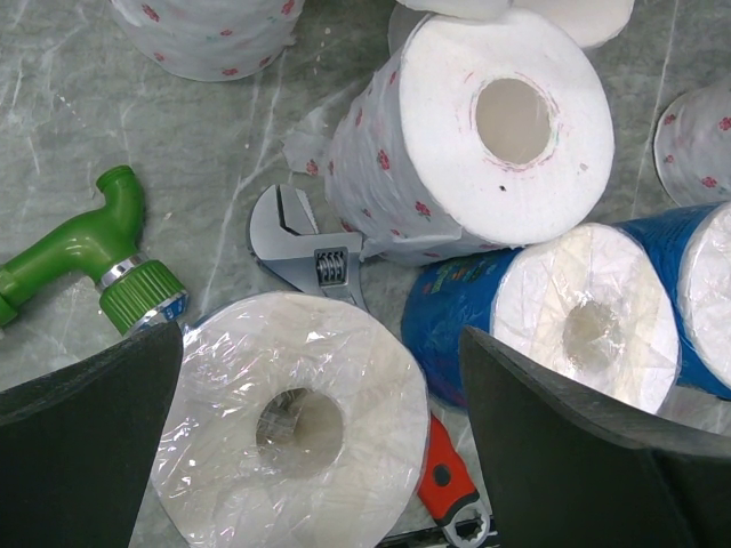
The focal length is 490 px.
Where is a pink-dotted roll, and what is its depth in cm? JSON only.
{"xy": [213, 40], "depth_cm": 24.9}
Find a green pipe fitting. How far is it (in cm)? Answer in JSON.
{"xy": [88, 246], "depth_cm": 24.1}
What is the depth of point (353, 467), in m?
0.19
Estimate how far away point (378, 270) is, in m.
0.32
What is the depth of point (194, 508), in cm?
17.4
